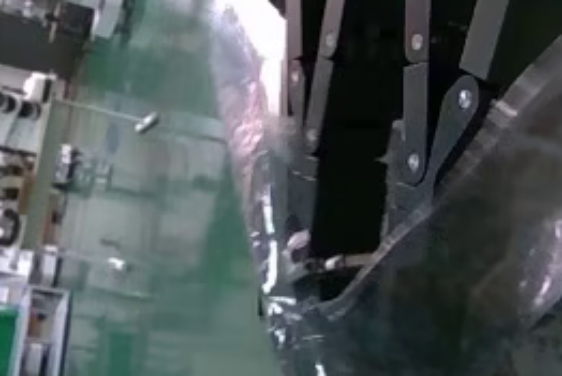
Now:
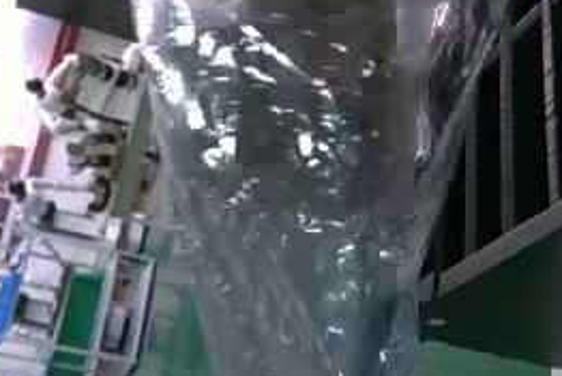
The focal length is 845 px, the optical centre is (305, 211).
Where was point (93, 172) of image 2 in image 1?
[0, 207]
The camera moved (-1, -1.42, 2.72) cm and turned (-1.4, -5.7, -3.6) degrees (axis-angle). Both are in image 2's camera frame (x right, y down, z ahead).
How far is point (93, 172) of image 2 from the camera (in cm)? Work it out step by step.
Same point in image 1: (0, 207)
Lens distortion: small
With the camera's turn undone = (0, 207) rotated by (1.4, 5.7, 3.6) degrees = (93, 171)
Parallax in y = 171 − 172 = -1 px, too small to triangulate
Depth by eye ≈ 517.6 cm
